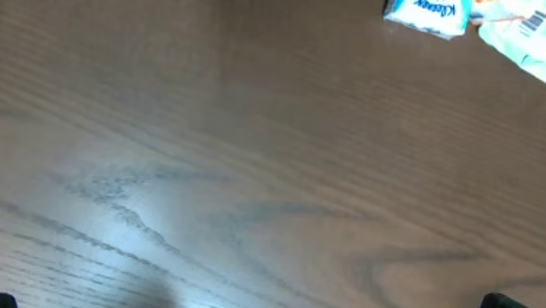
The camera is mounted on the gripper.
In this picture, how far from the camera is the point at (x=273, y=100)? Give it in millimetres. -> 347 millimetres
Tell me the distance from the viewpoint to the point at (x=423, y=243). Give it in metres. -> 0.380 metres
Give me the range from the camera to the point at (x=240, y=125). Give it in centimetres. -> 34.5 centimetres
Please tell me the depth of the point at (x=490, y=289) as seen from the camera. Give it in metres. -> 0.393 metres
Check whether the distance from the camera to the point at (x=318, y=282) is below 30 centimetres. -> no
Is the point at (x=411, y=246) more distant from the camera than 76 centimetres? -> no
